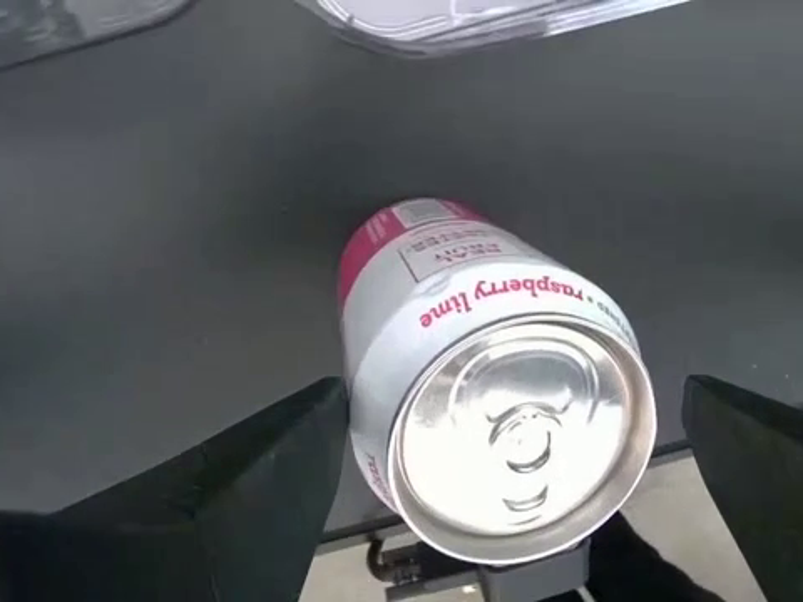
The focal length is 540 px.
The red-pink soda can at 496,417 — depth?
Approximately 105 mm.
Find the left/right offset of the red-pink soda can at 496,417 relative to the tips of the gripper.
Left 4 mm.
